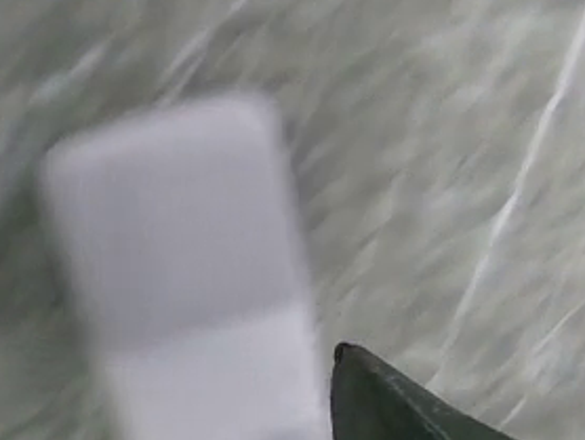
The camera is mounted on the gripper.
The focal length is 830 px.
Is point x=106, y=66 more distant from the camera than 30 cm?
nope
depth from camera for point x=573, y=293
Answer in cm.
I'd estimate 27.3 cm.
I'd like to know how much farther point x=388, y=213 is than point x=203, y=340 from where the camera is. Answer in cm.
Point x=388, y=213 is 3.4 cm farther back.
